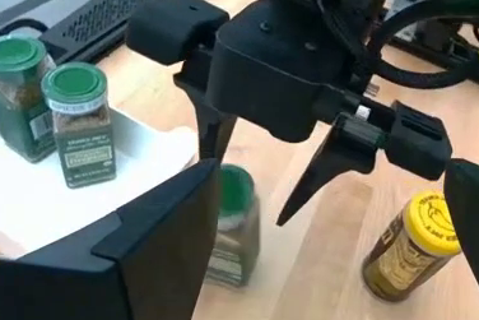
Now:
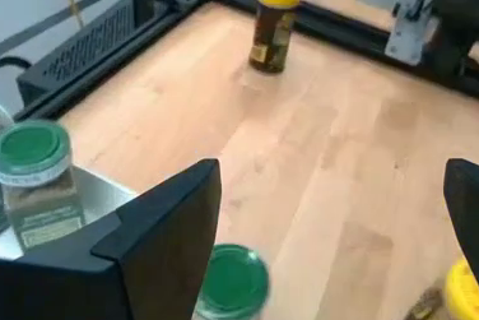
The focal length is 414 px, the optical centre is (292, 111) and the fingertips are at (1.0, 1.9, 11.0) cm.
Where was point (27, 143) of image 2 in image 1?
[74, 79]
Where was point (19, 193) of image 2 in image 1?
[66, 119]
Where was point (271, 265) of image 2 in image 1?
[266, 199]
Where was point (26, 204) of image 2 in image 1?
[70, 129]
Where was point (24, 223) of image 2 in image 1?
[68, 146]
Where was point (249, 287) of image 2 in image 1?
[240, 193]
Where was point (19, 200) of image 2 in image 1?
[65, 126]
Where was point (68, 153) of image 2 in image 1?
[105, 90]
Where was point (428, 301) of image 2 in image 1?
[394, 228]
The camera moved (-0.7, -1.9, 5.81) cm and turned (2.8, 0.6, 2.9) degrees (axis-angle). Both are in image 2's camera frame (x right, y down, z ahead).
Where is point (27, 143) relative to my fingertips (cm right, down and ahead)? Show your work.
Match in image 1: (74, 79)
Lens distortion: small
With the camera's turn undone = (74, 79) rotated by (-2.8, -0.6, -2.9) degrees = (68, 110)
Disparity in x = 68 − 27 = 41 px
Pixels from centre = 68 − 292 = -224 px
Depth = (focal length × move right − pixels from centre × move ahead) / disparity = (414 × (-0.7) − (-224) × 5.81) / 41 = (-289.8 − (-1301.44)) / 41 = 1011.64 / 41 = 24.7 cm
Right of the camera ≈ -16.0 cm
Down from the camera ≈ 1.9 cm
Offset = (right, down, depth) − fingertips = (-16.0, 1.9, 24.7) − (1.0, 1.9, 11.0) = (-17.0, 0.0, 13.7) cm
Between the fingers? no
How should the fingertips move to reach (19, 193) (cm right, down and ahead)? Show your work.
Match in image 1: (66, 119)
Lens distortion: small
With the camera's turn undone = (66, 119) rotated by (-2.8, -0.6, -2.9) degrees = (61, 151)
Disparity in x = 61 − 19 = 42 px
Pixels from centre = 61 − 292 = -231 px
Depth = (focal length × move right − pixels from centre × move ahead) / disparity = (414 × (-0.7) − (-231) × 5.81) / 42 = (-289.8 − (-1342.11)) / 42 = 1052.31 / 42 = 25.1 cm
Right of the camera ≈ -16.8 cm
Down from the camera ≈ 5.0 cm
Offset = (right, down, depth) − fingertips = (-16.8, 5.0, 25.1) − (1.0, 1.9, 11.0) = (-17.8, 3.1, 14.1) cm
Between the fingers? no
